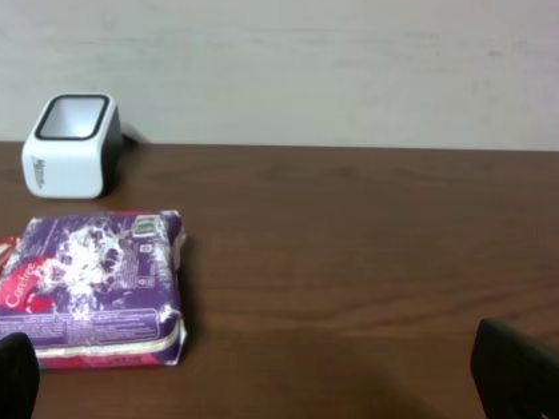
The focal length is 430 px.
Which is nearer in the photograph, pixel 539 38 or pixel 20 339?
pixel 20 339

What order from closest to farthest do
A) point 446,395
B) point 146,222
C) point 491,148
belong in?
point 446,395 < point 146,222 < point 491,148

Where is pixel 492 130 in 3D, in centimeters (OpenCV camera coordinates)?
(28.4, -10.6, 60.0)

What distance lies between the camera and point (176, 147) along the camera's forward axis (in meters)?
0.59

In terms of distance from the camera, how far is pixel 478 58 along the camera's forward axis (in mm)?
551

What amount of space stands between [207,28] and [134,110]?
149 millimetres

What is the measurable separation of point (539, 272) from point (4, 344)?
41.5 centimetres

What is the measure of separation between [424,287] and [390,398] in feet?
0.38

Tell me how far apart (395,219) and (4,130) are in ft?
1.77

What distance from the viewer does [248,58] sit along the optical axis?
54.2 centimetres

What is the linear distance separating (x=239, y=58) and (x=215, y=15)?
2.26 inches

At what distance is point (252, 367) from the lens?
289 mm

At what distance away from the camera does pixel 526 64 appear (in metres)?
0.56

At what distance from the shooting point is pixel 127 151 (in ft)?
1.89

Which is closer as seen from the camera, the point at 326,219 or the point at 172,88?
the point at 326,219

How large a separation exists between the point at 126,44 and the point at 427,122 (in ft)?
1.33

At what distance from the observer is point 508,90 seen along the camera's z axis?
57.3 cm

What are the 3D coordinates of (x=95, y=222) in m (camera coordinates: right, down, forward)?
(-0.140, 0.010, 0.319)

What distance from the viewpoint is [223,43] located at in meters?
0.53

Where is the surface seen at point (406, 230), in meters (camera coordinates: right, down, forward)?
(0.124, 0.020, 0.437)

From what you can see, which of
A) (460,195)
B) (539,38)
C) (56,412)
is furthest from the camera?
(539,38)

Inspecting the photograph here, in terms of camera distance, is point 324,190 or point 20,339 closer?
point 20,339

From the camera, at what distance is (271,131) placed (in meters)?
0.59
